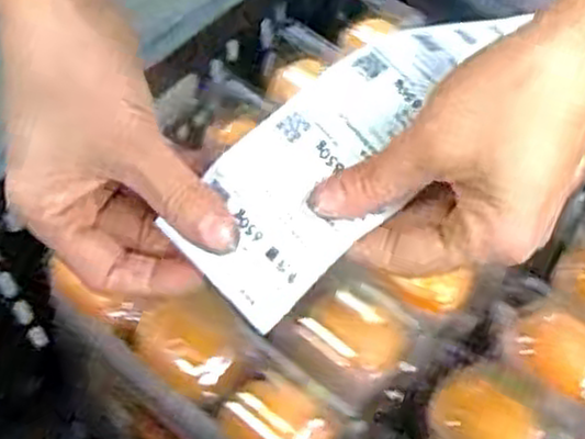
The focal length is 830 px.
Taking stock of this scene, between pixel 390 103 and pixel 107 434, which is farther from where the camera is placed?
pixel 107 434

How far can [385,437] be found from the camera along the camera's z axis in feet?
1.355

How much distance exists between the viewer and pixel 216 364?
40.3cm

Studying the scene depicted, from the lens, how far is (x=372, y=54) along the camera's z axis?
1.103 ft

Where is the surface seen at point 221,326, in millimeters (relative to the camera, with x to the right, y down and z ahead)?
(-35, 53, 414)

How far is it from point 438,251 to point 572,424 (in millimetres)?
164

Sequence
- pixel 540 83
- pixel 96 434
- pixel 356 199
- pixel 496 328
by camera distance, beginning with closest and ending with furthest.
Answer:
pixel 540 83 → pixel 356 199 → pixel 496 328 → pixel 96 434

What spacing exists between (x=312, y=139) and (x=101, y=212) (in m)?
0.088

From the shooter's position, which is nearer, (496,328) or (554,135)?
(554,135)

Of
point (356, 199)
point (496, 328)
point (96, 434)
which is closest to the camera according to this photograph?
point (356, 199)

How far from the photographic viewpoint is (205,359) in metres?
0.405

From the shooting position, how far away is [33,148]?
305mm

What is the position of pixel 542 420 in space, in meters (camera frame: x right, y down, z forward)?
(0.121, 0.097, 0.401)

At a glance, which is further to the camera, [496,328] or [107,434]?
[107,434]

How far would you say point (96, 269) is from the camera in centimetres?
32.4

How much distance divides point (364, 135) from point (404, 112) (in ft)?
0.061

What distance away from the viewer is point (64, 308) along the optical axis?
18.20 inches

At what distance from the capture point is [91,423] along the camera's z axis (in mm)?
556

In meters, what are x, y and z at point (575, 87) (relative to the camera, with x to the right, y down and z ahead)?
(0.092, -0.043, 0.266)

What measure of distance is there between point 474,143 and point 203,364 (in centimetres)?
18.9

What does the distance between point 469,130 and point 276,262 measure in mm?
89

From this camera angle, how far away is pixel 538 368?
0.419 m

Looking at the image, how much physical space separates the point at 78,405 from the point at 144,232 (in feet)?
0.841
